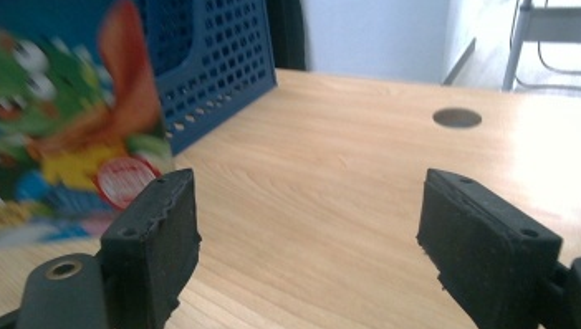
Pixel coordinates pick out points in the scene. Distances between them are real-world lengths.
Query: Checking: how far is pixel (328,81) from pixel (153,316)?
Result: 50.9cm.
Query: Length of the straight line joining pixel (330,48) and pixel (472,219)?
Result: 183.7cm.
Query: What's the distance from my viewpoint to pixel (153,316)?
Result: 6.6cm.
